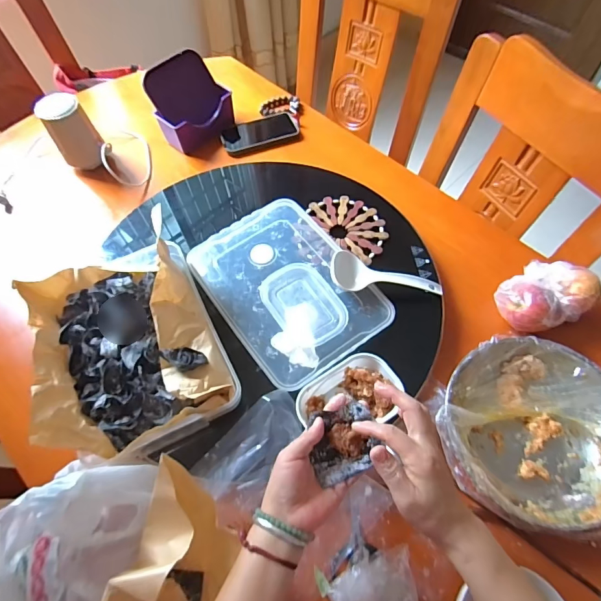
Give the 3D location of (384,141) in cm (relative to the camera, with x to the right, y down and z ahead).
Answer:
(26.2, -48.7, 122.7)

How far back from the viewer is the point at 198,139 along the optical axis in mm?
937

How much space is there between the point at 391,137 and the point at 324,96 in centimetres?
28.5

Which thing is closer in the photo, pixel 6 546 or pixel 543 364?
pixel 6 546

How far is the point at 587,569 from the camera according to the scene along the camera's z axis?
1.538 feet

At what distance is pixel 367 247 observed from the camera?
716 mm

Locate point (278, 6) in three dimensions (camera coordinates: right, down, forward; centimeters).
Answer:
(-10.7, -147.4, 207.8)

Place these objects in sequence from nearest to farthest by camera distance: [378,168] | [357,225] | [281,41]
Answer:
[357,225]
[378,168]
[281,41]

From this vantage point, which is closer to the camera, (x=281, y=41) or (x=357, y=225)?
(x=357, y=225)

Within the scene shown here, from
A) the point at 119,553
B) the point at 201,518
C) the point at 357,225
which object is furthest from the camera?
the point at 357,225

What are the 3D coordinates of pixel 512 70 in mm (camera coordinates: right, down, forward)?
(373, -399, 700)

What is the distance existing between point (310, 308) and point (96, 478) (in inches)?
15.09

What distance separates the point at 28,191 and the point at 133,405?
0.735 m

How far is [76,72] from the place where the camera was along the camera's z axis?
1347mm

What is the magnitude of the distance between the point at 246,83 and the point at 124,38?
1.241 meters

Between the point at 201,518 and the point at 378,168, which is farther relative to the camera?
the point at 378,168

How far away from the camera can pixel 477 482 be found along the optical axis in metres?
0.486

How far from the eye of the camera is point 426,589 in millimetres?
472

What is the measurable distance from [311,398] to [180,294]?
0.863 feet

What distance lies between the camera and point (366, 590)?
0.445 meters

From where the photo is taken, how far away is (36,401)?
1.719 ft

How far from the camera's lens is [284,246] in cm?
71.3

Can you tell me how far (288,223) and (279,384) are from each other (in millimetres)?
316
